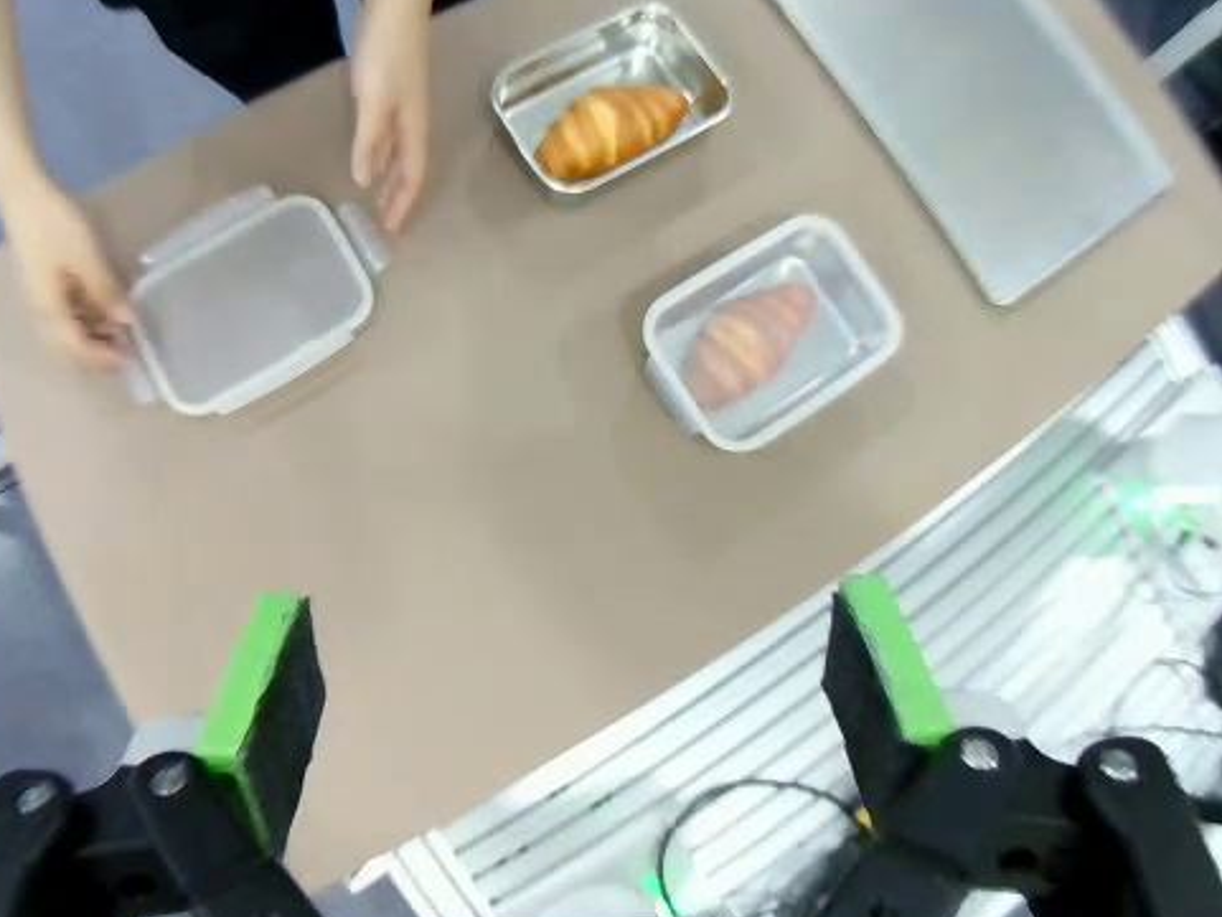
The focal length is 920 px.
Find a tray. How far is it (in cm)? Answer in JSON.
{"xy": [638, 46], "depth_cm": 79.1}
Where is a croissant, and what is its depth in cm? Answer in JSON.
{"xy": [611, 125], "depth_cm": 72.7}
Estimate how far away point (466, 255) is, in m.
0.740
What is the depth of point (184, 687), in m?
0.634
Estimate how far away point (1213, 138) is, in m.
1.892
